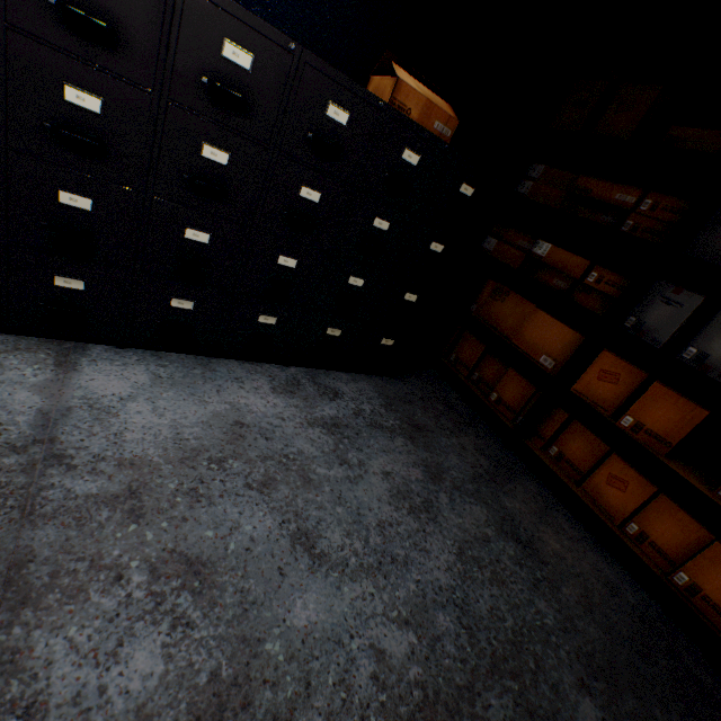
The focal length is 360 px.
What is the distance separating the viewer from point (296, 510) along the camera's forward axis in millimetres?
1275

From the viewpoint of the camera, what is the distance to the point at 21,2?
0.97 meters

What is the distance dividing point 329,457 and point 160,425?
2.22ft

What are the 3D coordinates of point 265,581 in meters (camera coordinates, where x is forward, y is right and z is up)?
(1.03, -0.27, -0.63)

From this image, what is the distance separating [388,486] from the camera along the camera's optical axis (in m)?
1.58

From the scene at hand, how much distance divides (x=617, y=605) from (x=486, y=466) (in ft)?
2.54

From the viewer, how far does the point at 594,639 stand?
53.0 inches

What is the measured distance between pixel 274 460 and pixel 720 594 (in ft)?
6.38

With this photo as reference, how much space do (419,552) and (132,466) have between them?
1.04 meters

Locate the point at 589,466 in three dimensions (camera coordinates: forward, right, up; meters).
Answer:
(2.02, 1.28, -0.60)

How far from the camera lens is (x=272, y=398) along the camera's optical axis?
175 cm

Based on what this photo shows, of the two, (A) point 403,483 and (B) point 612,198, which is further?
(B) point 612,198

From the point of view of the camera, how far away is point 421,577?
1261 mm

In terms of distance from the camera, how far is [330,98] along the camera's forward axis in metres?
1.40

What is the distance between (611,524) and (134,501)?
7.06ft

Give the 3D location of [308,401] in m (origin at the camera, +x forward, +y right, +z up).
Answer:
(1.85, -0.27, -0.21)

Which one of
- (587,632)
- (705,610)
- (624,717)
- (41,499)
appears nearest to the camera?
(41,499)

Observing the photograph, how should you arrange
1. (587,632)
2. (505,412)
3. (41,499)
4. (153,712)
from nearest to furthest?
(153,712), (41,499), (587,632), (505,412)

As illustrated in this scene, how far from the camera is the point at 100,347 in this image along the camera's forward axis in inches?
61.2

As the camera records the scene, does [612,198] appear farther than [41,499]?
Yes

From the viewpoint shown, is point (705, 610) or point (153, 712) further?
point (705, 610)

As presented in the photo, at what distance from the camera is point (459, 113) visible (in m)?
2.33

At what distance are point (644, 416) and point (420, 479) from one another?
1168 mm
